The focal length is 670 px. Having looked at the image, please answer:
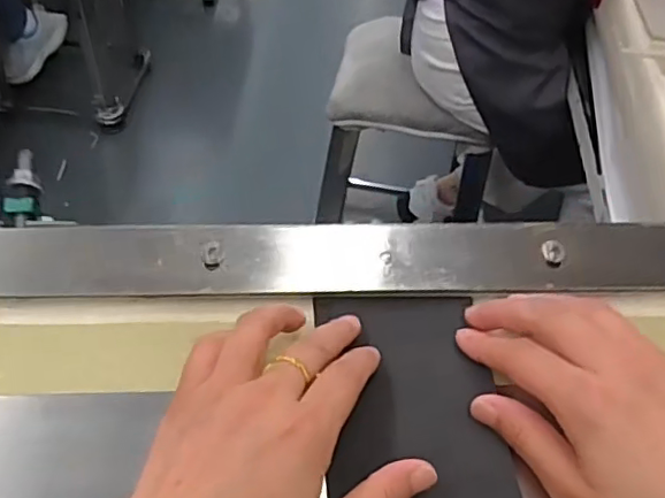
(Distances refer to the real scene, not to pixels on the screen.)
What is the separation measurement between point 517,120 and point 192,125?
130.1 centimetres

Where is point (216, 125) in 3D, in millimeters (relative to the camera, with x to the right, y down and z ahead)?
(-383, -395, 2217)

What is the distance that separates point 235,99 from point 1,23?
769 mm

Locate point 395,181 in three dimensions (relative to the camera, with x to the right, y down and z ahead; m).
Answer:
(0.165, -0.178, 1.867)

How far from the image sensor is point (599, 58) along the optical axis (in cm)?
99.4

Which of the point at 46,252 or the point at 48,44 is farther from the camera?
the point at 48,44

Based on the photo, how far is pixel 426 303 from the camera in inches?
14.20

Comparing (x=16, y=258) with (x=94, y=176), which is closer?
(x=16, y=258)

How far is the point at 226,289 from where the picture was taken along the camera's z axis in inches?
13.63

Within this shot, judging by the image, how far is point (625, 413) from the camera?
26.0cm

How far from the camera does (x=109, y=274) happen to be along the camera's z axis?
13.43 inches

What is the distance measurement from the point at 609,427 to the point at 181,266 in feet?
0.699

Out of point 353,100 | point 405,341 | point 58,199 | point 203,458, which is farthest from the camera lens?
point 58,199

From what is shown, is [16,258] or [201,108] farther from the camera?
[201,108]

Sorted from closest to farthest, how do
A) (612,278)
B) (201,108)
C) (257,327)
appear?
(257,327)
(612,278)
(201,108)

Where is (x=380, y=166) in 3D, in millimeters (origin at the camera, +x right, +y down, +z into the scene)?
(124, -219, 1871)

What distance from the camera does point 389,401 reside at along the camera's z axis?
31.0cm

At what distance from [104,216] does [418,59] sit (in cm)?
98.4

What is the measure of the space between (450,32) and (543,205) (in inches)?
21.56

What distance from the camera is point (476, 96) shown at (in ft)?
3.544

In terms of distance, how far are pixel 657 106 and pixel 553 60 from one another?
36.6 centimetres

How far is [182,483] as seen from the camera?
23.7 centimetres

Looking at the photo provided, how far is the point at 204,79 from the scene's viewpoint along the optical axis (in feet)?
7.278
